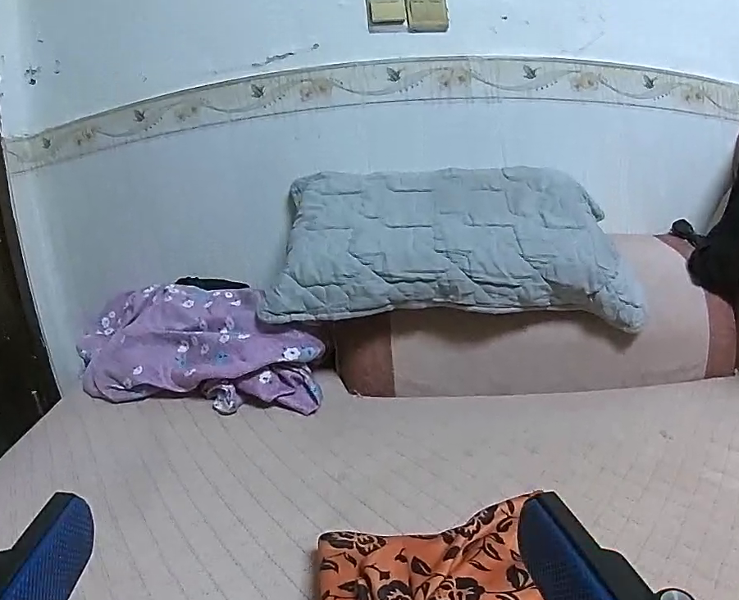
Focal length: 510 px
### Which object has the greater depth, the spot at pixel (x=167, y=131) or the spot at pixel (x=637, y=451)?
The spot at pixel (x=167, y=131).

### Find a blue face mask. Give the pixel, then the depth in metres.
I can't answer that: there isn't a blue face mask in the photo.

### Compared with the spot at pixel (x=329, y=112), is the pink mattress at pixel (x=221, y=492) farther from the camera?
Nope.

